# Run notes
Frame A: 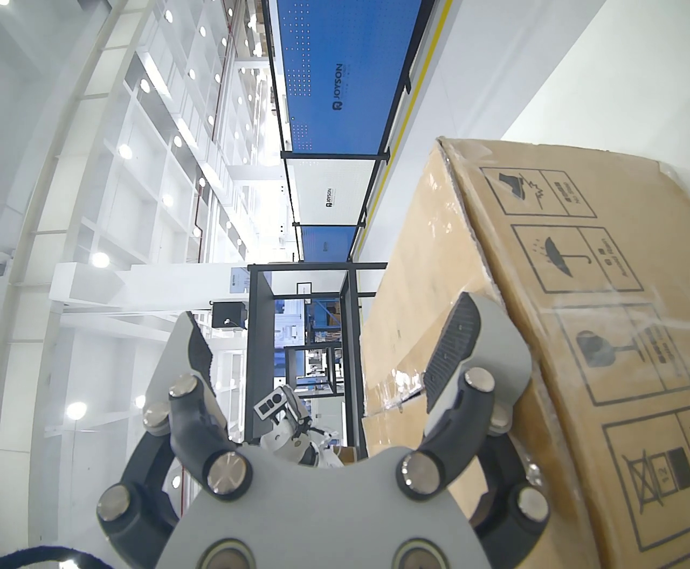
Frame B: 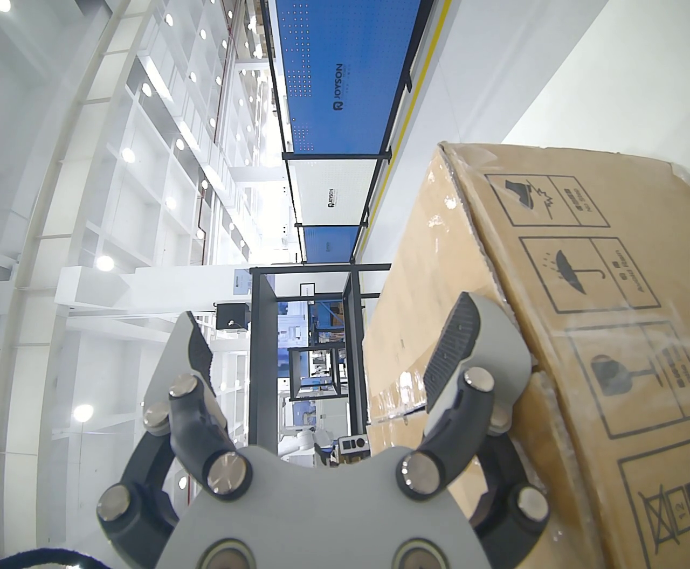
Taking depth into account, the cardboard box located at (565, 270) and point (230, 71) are seven hundred fifty-five centimetres apart.
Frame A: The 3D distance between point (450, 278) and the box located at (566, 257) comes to four centimetres.
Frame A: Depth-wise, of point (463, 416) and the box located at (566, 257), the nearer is point (463, 416).
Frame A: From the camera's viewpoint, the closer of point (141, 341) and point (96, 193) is point (96, 193).
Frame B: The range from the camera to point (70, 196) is two hundred sixty-four centimetres.
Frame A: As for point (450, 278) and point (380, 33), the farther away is point (380, 33).
